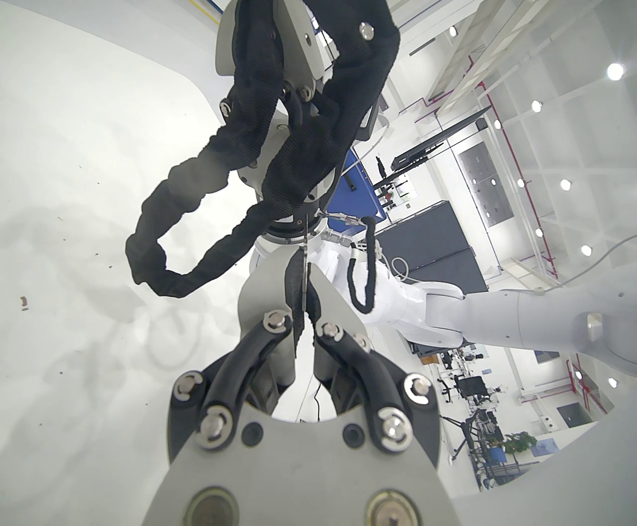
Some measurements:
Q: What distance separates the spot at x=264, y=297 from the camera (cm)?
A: Maybe 10.4 cm.
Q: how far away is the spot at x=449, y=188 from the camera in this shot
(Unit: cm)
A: The camera is 563.5 cm from the spot at x=449, y=188.
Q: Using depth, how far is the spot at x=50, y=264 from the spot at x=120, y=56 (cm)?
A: 42.3 cm or so.
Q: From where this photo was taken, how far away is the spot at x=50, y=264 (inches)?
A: Roughly 7.8 in from the viewpoint.
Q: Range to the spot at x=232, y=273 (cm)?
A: 40.0 cm.
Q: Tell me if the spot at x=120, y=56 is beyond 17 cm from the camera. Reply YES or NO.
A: YES
